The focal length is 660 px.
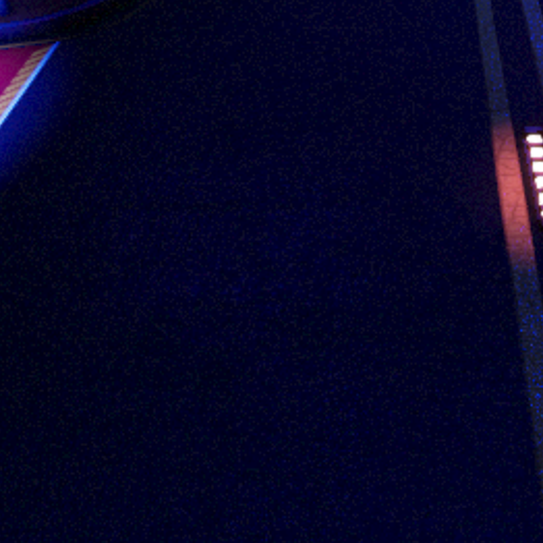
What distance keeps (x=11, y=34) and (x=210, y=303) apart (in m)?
6.69

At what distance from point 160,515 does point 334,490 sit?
3.56ft

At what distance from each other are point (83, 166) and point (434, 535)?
16.1 feet

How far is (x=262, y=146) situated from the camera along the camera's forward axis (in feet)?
21.4

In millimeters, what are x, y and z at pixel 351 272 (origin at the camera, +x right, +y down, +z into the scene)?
(596, -20, 5236)

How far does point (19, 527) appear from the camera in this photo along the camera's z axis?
14.2ft

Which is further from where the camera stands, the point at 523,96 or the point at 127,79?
the point at 127,79

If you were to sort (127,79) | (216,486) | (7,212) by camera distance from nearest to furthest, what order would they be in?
(216,486)
(7,212)
(127,79)

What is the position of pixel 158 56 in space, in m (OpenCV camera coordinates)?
(-1.48, -2.79, 8.22)

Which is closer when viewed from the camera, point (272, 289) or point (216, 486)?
point (216, 486)

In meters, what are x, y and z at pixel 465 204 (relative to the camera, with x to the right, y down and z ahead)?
(1.55, -0.58, 5.49)

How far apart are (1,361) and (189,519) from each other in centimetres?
216

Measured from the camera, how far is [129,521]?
4.24 metres

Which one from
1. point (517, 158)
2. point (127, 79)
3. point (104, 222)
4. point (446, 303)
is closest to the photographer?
point (446, 303)

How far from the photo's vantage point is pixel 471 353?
15.0 feet

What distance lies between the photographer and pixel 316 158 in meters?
6.24

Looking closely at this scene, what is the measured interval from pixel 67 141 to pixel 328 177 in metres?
3.17

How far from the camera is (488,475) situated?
405 cm

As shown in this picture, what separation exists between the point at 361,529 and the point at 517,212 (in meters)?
2.74

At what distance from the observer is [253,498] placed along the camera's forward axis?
4.20m

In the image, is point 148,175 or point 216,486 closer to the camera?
point 216,486

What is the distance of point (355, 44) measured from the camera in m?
7.46

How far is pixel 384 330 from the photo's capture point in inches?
190
